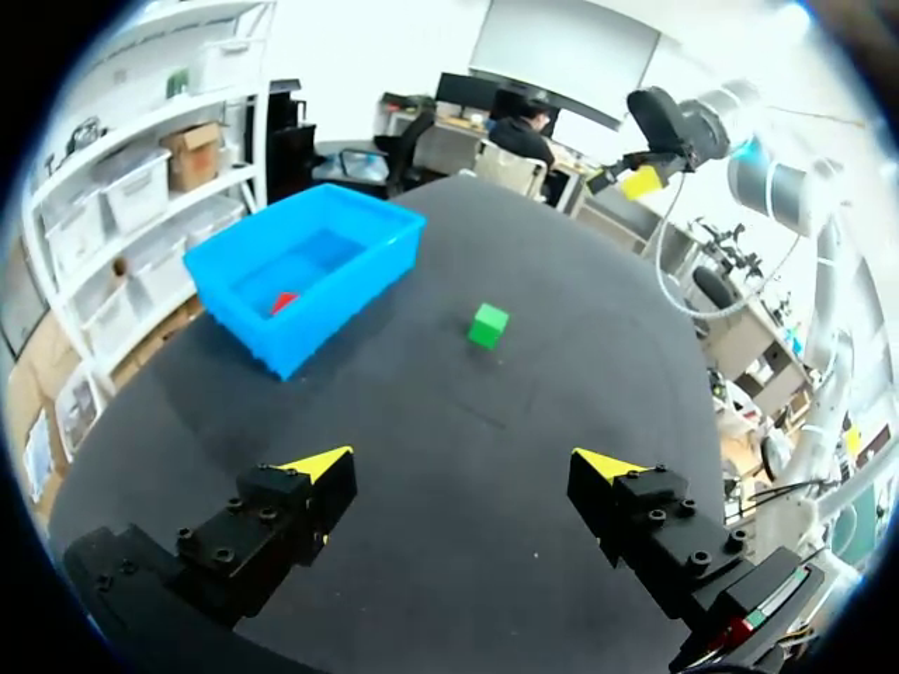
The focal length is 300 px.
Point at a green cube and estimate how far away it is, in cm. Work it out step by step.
Location: (488, 326)
Endpoints: (479, 344), (496, 309)
Size in pixels = √((496 - 479)² + (344 - 309)²) = 39 px
Physical size ≈ 4.0 cm
Distance from the camera = focal length · physical size / size in pixels = 300 · 4.0 / 39 = 30.8 cm
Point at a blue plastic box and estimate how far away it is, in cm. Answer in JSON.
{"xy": [332, 245], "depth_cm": 35.5}
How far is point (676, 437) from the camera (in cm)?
29.4
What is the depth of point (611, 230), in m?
2.314
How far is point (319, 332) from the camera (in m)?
0.241
